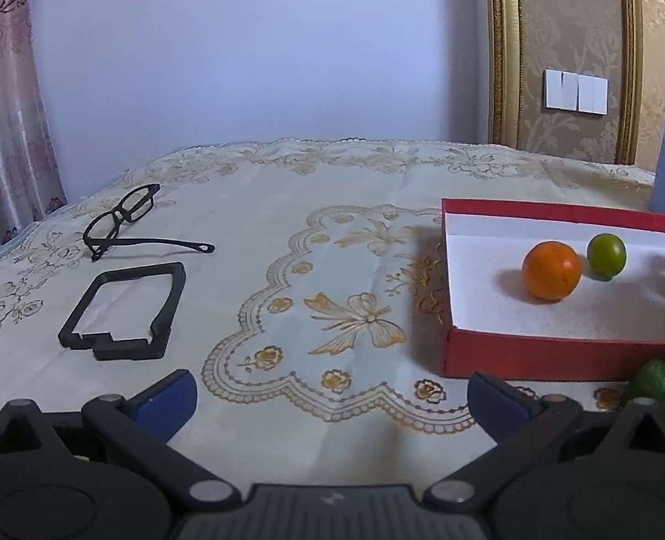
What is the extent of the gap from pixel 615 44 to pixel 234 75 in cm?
93.0

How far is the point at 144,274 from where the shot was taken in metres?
0.337

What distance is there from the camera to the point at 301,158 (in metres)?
0.607

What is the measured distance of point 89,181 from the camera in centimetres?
106.6

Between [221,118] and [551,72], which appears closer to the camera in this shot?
[551,72]

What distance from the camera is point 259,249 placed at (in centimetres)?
36.4

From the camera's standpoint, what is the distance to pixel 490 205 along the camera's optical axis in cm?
34.6

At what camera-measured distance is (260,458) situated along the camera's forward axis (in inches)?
7.02

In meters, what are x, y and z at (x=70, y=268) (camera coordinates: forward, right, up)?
(0.364, -0.271, 0.002)

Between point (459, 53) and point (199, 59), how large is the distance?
2.063 feet

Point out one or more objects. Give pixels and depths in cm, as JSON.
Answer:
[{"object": "small green fruit", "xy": [607, 257], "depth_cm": 26.9}]

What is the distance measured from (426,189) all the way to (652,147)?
2.778ft

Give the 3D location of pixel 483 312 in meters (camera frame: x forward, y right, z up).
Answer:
(0.262, 0.101, -0.028)

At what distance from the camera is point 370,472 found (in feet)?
0.554

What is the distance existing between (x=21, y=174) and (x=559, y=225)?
1290 mm

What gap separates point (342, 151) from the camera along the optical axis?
2.078 feet

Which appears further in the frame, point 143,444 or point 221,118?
point 221,118

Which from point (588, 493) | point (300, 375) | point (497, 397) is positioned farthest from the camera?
point (300, 375)
